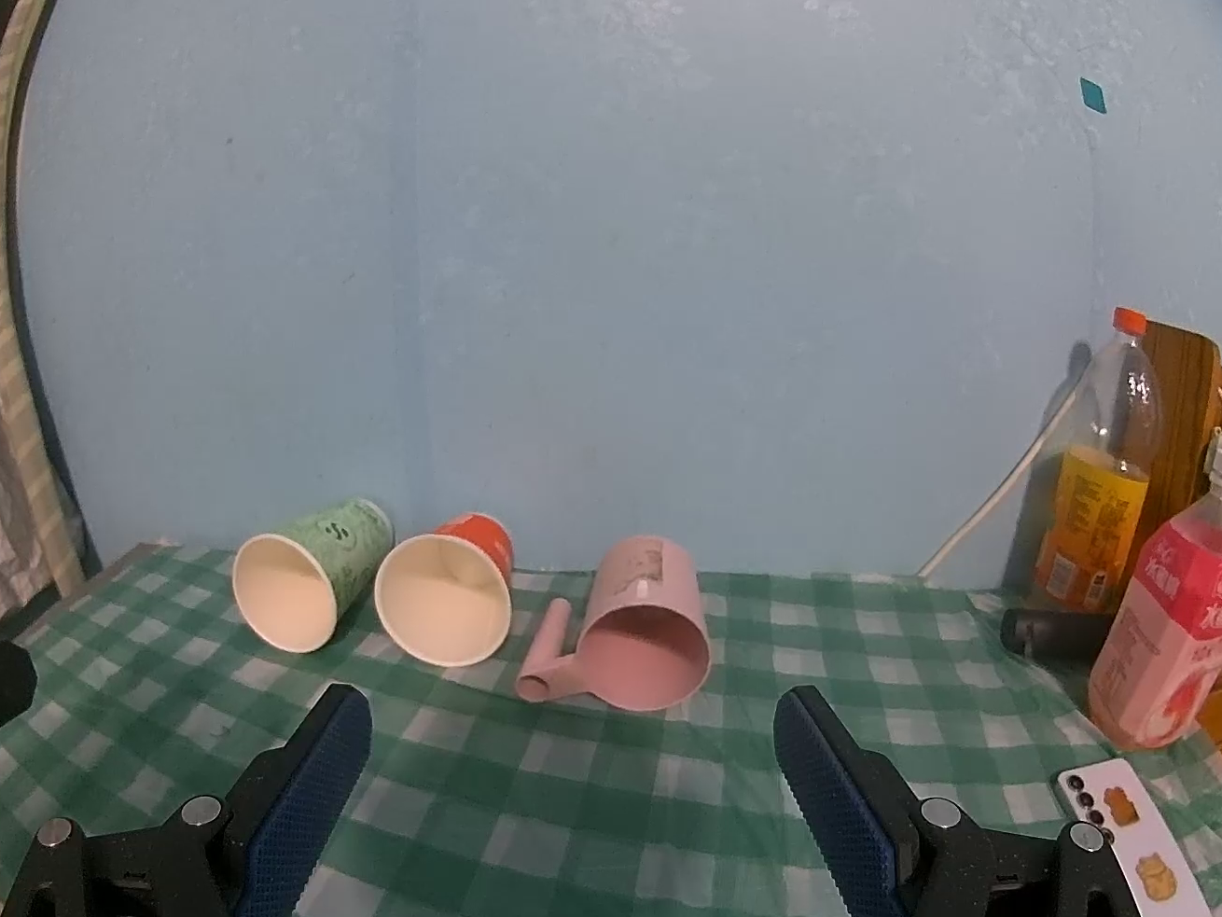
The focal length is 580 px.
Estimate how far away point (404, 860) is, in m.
0.23
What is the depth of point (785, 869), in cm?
22.1
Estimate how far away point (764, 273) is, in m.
0.36
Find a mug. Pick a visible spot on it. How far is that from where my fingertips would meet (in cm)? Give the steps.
Where the fingertips would meet: at (581, 702), depth ≈ 12.9 cm
Mug: at (642, 654), depth ≈ 34.6 cm
Forward = object depth − fingertip depth = 34.6 − 12.9 = 21.7 cm
Right of the fingertips ≈ 3.9 cm
Down from the fingertips ≈ 3.1 cm
Total distance = √(forward² + right² + down²) = √(21.7² + 3.9² + 3.1²) = 22.3 cm
